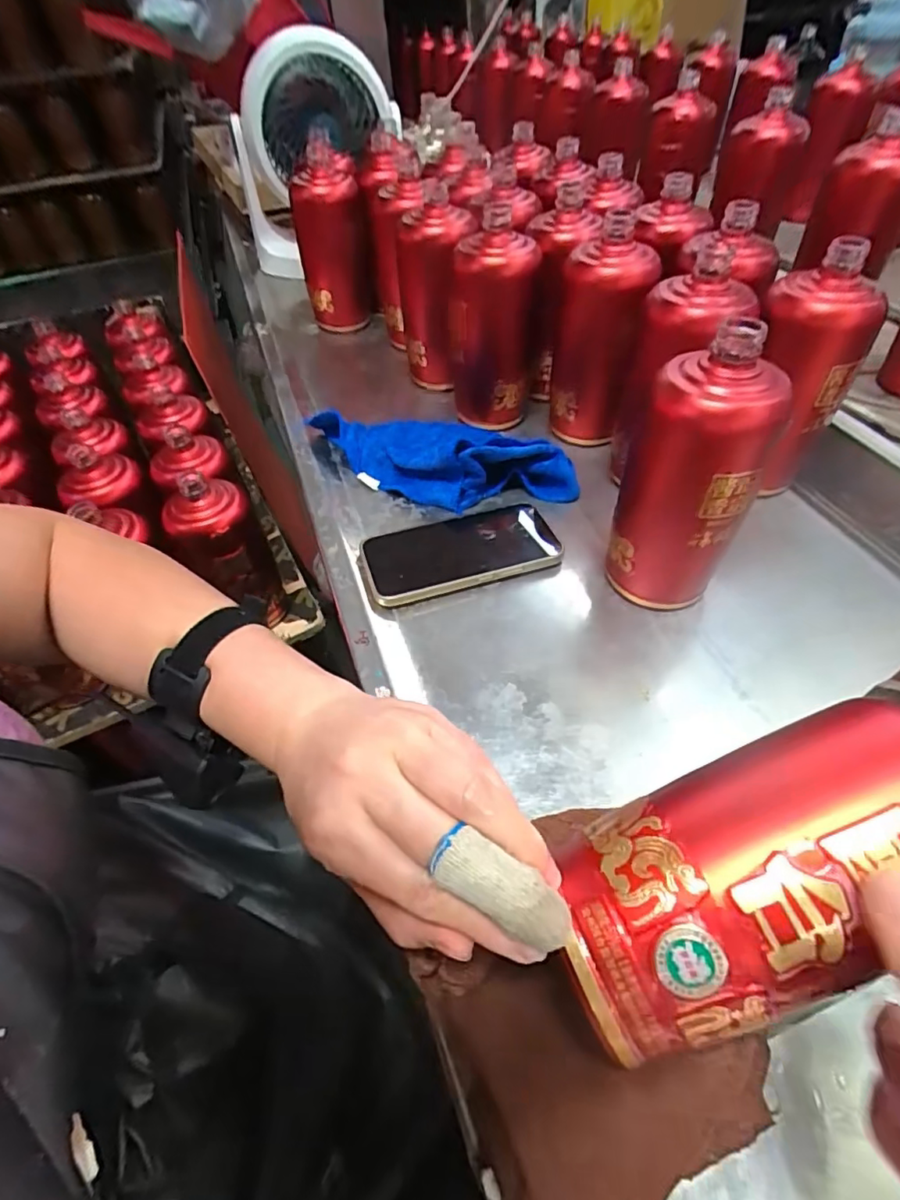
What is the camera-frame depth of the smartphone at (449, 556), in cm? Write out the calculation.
Edge pixels: (364, 579), (553, 532)
Physical size parallel to the image plane ~ 16.0 cm
Size in pixels = sqrt((553 - 364)**2 + (579 - 532)**2) = 195 px
Focal length ~ 550 px
Depth = focal length * physical size / size in pixels = 550 * 16.0 / 195 = 45.1 cm
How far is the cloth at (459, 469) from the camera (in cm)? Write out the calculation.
Edge pixels: (339, 455), (576, 477)
Physical size parallel to the image plane ~ 22.5 cm
Size in pixels = sqrt((576 - 339)**2 + (477 - 455)**2) = 238 px
Depth = focal length * physical size / size in pixels = 550 * 22.5 / 238 = 52.0 cm
